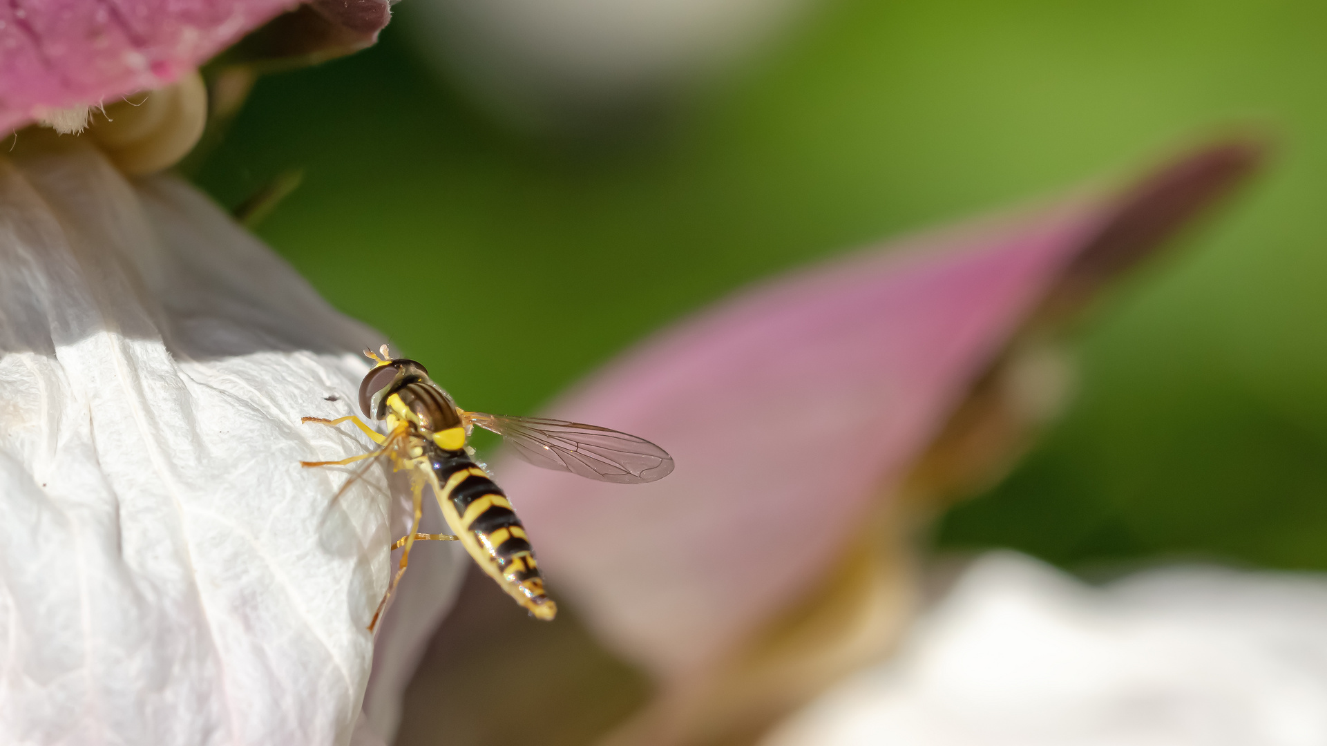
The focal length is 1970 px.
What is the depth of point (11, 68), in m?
0.046
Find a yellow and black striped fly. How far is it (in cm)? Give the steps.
Position in the image: (468, 481)
Edges: (305, 417), (661, 478)
Size in the image = √((661 − 305)² + (478 − 417)²) = 361 px
True size ≈ 1.1 cm
Depth = focal length × true size ÷ size in the image = 1970 × 1.1 ÷ 361 = 6.0 cm
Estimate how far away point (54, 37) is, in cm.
4.7
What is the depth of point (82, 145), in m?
0.053
